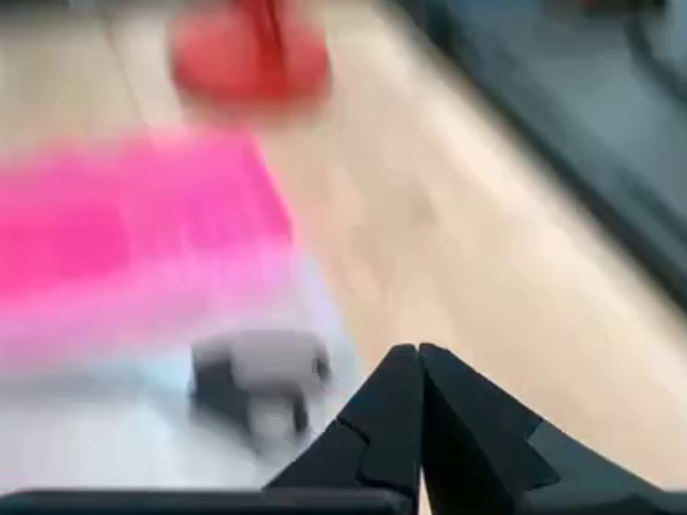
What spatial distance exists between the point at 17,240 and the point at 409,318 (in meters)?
0.255

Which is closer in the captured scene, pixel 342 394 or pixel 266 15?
pixel 342 394

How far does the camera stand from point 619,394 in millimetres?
366

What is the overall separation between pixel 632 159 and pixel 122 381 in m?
1.931

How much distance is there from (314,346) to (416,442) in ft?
0.963

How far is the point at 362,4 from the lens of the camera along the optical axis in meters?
0.652

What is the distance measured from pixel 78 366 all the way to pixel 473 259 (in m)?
0.265

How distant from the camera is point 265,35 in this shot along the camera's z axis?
0.511 meters

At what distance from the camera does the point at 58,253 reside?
1.260ft

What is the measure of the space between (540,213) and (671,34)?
253.4 centimetres

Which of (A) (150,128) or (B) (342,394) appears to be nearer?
(B) (342,394)

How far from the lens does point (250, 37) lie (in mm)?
538

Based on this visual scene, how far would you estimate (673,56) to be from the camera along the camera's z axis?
237.2cm

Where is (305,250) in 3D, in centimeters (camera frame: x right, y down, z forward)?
(-2.6, -0.5, 41.5)

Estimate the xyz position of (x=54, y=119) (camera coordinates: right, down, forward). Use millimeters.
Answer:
(-230, -110, 481)

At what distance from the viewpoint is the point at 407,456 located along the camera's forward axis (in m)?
0.065

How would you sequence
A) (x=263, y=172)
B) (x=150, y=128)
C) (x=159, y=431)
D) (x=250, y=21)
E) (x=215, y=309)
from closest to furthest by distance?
(x=159, y=431) < (x=215, y=309) < (x=263, y=172) < (x=150, y=128) < (x=250, y=21)

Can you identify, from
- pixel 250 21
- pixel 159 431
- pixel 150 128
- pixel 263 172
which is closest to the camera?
pixel 159 431

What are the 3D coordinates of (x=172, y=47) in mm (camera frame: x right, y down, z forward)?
(-148, -183, 525)

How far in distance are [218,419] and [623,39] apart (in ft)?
8.524

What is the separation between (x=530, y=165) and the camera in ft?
1.651

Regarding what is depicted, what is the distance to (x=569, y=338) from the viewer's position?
389 millimetres

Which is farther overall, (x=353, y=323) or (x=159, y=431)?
(x=353, y=323)
